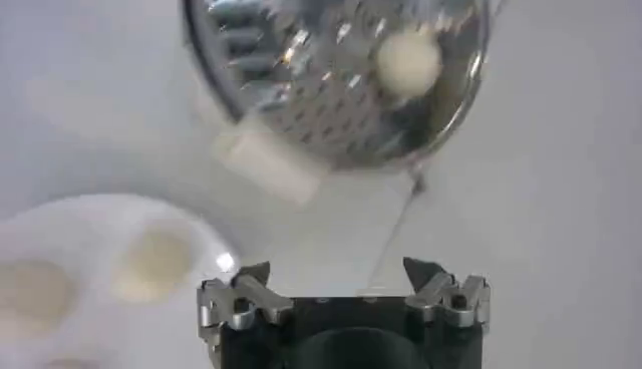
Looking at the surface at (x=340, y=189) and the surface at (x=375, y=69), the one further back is the surface at (x=340, y=189).
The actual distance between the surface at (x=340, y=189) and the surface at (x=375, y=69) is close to 0.206 meters.
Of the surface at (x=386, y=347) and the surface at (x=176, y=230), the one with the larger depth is the surface at (x=176, y=230).
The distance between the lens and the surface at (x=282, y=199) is 0.475 meters.
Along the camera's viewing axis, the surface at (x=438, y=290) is 0.137 meters out.
